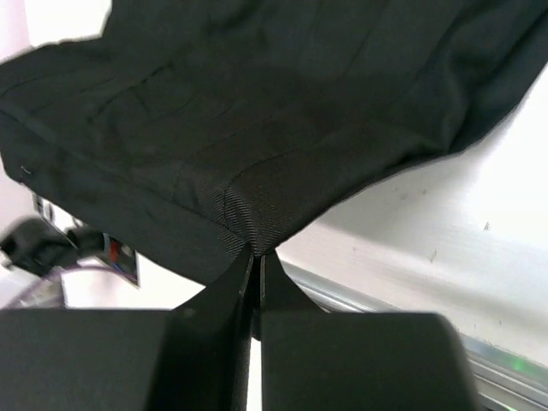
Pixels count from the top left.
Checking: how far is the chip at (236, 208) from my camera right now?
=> Not in view
